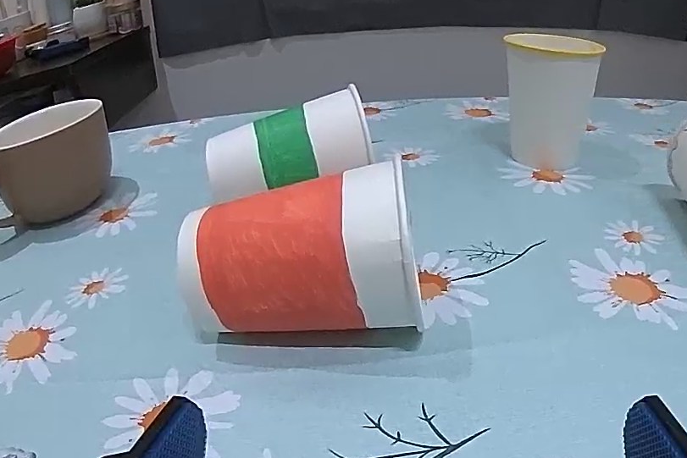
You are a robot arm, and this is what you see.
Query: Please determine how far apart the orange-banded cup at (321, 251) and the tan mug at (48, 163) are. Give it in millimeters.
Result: 238 mm
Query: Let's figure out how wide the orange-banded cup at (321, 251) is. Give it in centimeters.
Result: 5.5 cm
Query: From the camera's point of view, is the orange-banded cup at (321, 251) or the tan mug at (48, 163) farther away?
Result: the tan mug
